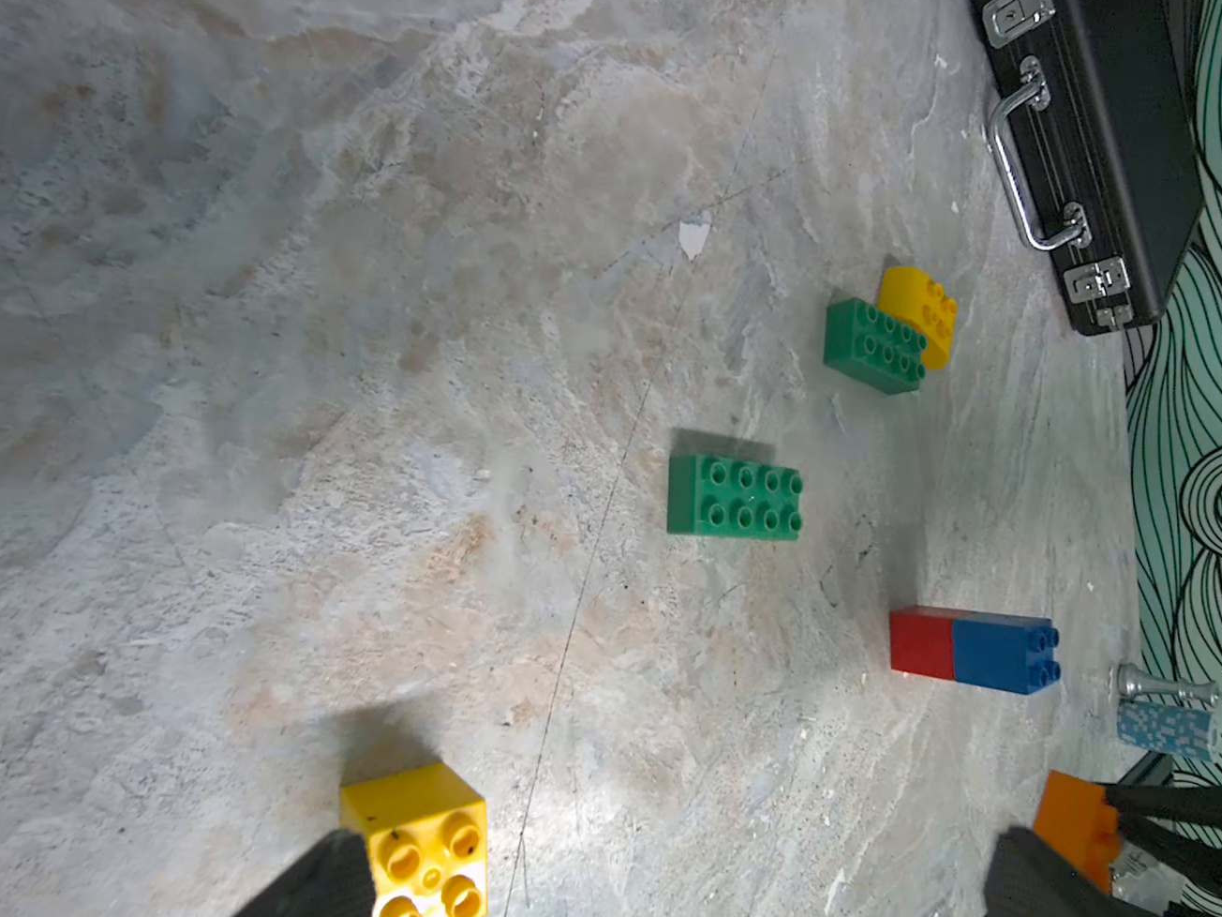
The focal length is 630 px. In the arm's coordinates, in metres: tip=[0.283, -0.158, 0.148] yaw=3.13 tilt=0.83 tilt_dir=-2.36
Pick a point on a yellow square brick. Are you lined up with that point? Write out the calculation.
Yellow square brick: at (417, 816)
Where the gripper would land, going straight down: (415, 688)
Error right in the picture ≈ -0.008 m
Error up in the picture ≈ -0.026 m
Picture right, in the arm's axes = (cos(yaw), sin(yaw)) = (cos(3.13), sin(3.13)) = (-1.000, 0.012)
Picture up, in the arm's axes = (-sin(yaw), cos(yaw)) = (-0.012, -1.000)
Move = error right × picture right + error up × picture up = -0.008 × (-1.000, 0.012) + (-0.026) × (-0.012, -1.000) = (0.008, 0.026) m
Goal = tip + move = (0.283, -0.158) + (0.008, 0.026) = (0.291, -0.132) m
Length of the move = √(0.008² + 0.026²) = 0.027 m
Lined up (within 0.02 m)? 0.027 ≥ 0.02, so no
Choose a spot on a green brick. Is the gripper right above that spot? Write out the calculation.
Green brick: at (729, 495)
Where the gripper would land, going straight down: (415, 688)
Error right in the picture ≈ 0.122 m
Error up in the picture ≈ 0.064 m
Picture right, in the arm's axes = (cos(yaw), sin(yaw)) = (cos(3.13), sin(3.13)) = (-1.000, 0.012)
Picture up, in the arm's axes = (-sin(yaw), cos(yaw)) = (-0.012, -1.000)
Move = error right × picture right + error up × picture up = 0.122 × (-1.000, 0.012) + 0.064 × (-0.012, -1.000) = (-0.123, -0.063) m
Goal = tip + move = (0.283, -0.158) + (-0.123, -0.063) = (0.160, -0.221) m
Length of the move = √((-0.123)² + (-0.063)²) = 0.138 m
Lined up (within 0.02 m)? 0.138 ≥ 0.02, so no
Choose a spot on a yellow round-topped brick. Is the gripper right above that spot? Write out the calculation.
Yellow round-topped brick: at (910, 296)
Where the gripper would land, going straight down: (415, 688)
Error right in the picture ≈ 0.268 m
Error up in the picture ≈ 0.182 m
Picture right, in the arm's axes = (cos(yaw), sin(yaw)) = (cos(3.13), sin(3.13)) = (-1.000, 0.012)
Picture up, in the arm's axes = (-sin(yaw), cos(yaw)) = (-0.012, -1.000)
Move = error right × picture right + error up × picture up = 0.268 × (-1.000, 0.012) + 0.182 × (-0.012, -1.000) = (-0.270, -0.179) m
Goal = tip + move = (0.283, -0.158) + (-0.270, -0.179) = (0.013, -0.337) m
Length of the move = √((-0.270)² + (-0.179)²) = 0.324 m
Lined up (within 0.02 m)? 0.324 ≥ 0.02, so no
